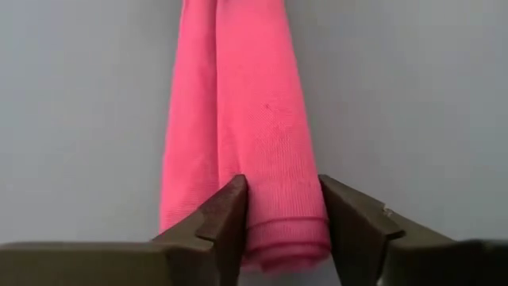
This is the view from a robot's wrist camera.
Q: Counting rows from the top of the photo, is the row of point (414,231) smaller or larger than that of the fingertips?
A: larger
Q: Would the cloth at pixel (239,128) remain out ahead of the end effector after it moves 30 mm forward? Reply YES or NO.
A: NO
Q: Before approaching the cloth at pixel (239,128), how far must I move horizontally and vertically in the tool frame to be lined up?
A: left by 17 mm and up by 24 mm
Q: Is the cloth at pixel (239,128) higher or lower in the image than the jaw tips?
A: higher
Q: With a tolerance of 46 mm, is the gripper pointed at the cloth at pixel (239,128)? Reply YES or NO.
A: YES
